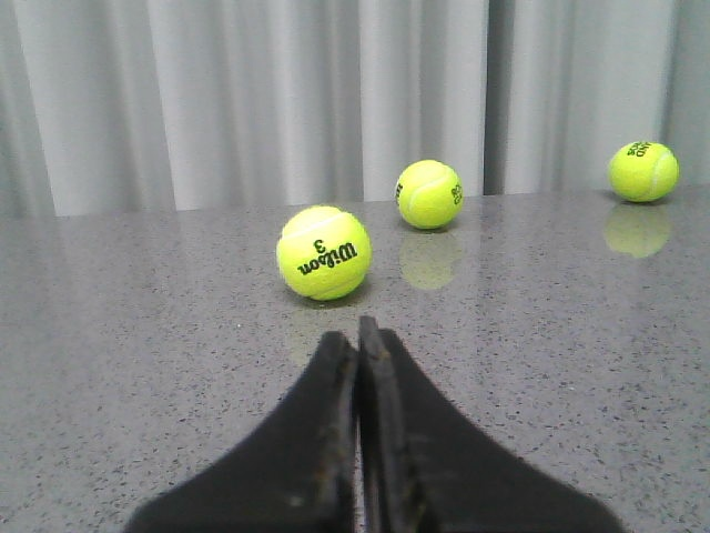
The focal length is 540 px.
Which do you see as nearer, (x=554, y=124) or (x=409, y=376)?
(x=409, y=376)

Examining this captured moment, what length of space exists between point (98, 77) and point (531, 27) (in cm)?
49.4

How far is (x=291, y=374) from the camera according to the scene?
0.31 metres

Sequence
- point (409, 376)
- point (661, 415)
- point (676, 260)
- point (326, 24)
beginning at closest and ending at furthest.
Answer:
point (409, 376)
point (661, 415)
point (676, 260)
point (326, 24)

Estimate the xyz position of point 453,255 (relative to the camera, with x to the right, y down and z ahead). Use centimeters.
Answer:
(8.4, 1.2, 47.2)

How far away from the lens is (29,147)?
2.115 feet

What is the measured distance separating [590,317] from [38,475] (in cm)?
31.8

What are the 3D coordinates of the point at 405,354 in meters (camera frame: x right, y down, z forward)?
(0.010, 0.022, 0.106)

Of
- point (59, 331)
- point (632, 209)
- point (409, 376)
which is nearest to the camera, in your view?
point (409, 376)

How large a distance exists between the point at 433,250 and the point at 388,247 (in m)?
0.04

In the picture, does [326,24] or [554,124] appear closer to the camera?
[326,24]

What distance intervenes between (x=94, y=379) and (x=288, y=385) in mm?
114

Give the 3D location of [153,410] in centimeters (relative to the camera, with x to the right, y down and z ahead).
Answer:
(-10.4, 8.7, 28.2)

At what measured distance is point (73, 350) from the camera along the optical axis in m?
0.35

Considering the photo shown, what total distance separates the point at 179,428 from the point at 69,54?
0.51 m

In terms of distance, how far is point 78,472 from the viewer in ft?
0.79

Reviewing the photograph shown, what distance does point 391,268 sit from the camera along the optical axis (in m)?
0.45

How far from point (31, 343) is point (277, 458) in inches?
13.97

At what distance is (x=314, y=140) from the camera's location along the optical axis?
2.140 ft

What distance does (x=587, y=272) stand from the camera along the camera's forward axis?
1.388ft

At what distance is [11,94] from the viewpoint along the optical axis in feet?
2.06

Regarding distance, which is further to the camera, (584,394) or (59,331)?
(59,331)

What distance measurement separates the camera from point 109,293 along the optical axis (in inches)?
17.02
